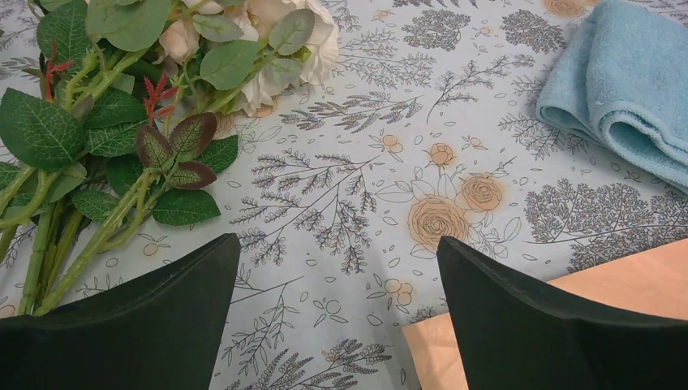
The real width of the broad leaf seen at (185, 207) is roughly 0.021 m.
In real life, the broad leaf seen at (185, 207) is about 0.036 m long.
